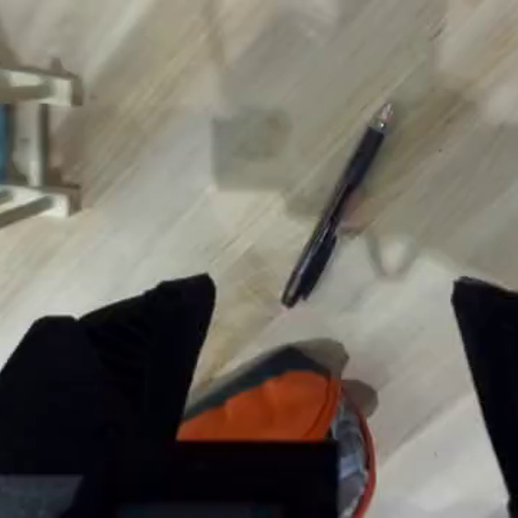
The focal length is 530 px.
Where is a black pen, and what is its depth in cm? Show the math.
Position in the image: (321, 243)
Endpoints: (290, 307), (391, 105)
Apparent size = sqrt((391 - 290)**2 + (307 - 105)**2) = 226 px
Real size ~ 14.4 cm
Distance = focal length * real size / apparent size = 530 * 14.4 / 226 = 33.8 cm
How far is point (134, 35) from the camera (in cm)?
30.6
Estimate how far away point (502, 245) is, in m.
0.34
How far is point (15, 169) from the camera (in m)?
0.33
